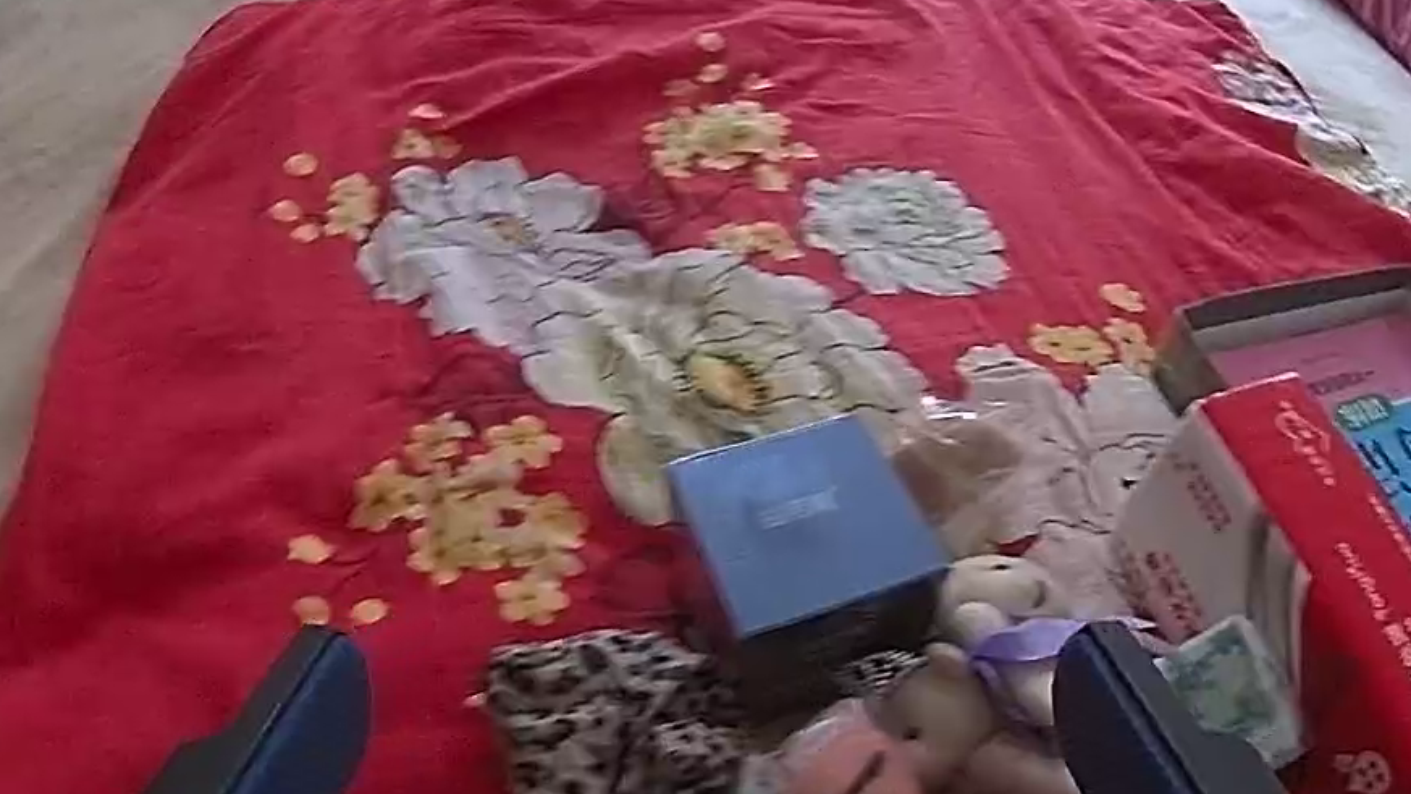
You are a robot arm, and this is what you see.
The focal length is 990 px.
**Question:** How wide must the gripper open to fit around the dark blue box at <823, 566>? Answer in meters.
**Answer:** 0.078

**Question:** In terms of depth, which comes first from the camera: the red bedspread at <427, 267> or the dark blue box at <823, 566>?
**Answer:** dark blue box

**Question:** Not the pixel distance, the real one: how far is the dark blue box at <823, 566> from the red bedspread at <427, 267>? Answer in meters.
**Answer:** 0.268

